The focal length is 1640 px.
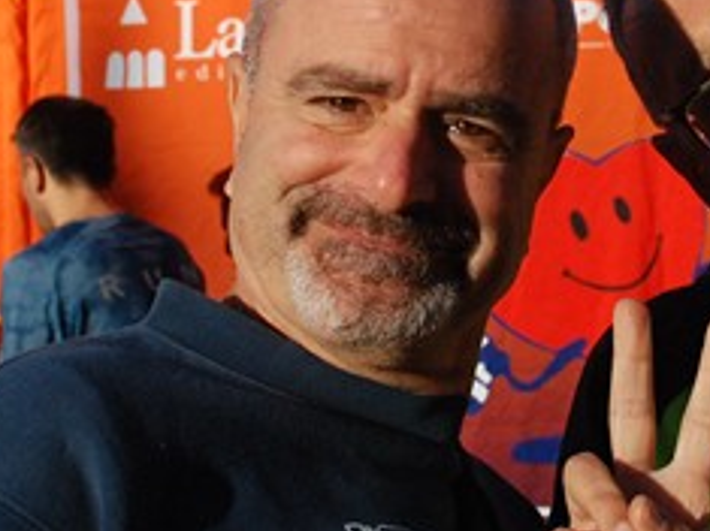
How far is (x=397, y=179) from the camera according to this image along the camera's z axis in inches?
53.9

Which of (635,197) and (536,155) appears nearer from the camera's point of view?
(536,155)

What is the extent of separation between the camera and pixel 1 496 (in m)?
1.13

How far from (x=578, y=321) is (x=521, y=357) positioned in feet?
0.51

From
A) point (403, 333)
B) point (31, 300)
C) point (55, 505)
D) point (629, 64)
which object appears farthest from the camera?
point (31, 300)

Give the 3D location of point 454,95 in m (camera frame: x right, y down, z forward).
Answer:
(0.09, -0.15, 1.40)

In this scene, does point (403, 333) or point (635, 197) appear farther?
point (635, 197)

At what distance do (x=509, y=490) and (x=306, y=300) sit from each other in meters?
0.35

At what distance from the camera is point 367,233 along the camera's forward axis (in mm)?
1375

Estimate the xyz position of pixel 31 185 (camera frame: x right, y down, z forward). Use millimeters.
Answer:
(-705, -177, 3646)

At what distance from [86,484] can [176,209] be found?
293cm

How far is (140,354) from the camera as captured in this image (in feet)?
4.28

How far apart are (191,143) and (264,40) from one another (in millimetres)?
2556

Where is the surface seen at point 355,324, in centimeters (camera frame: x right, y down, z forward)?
(0, 5, 137)

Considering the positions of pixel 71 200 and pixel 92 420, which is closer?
pixel 92 420

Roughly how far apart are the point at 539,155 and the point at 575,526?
13.2 inches

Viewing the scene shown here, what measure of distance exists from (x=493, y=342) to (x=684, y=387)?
2165 millimetres

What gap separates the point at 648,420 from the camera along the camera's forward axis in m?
1.43

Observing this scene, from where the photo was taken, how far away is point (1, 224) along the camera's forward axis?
4106 millimetres

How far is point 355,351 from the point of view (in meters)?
1.38

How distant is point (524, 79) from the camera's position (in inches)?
56.3

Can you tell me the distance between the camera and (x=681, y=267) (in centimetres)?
372

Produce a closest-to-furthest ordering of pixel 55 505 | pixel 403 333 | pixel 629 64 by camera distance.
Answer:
pixel 55 505 → pixel 403 333 → pixel 629 64
